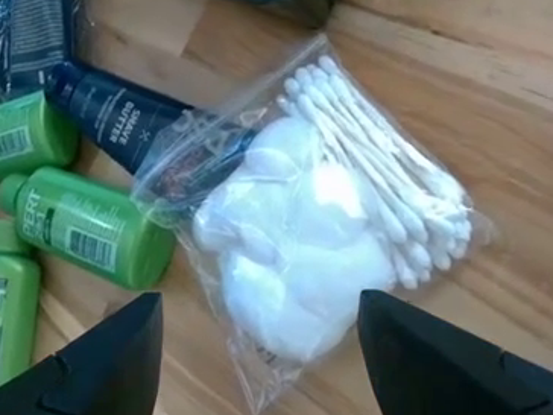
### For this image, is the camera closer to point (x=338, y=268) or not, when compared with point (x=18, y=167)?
yes

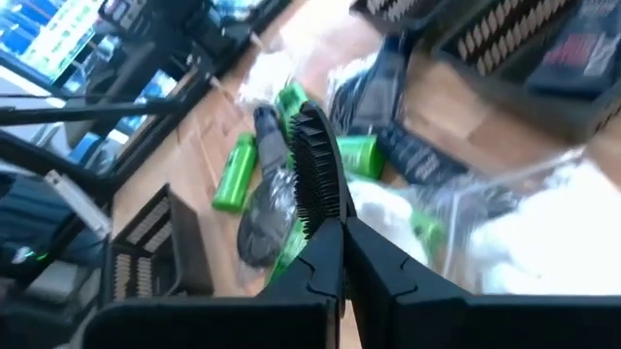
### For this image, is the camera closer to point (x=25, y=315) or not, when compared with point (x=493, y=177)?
no

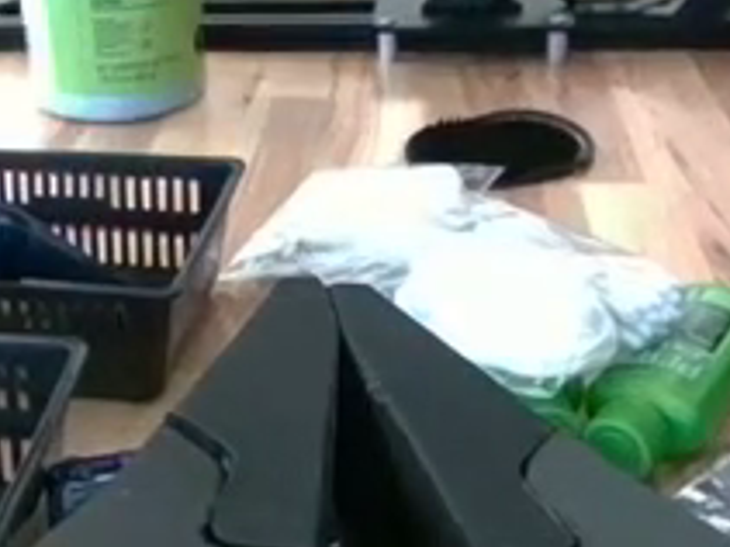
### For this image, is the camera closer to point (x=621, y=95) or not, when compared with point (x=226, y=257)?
no

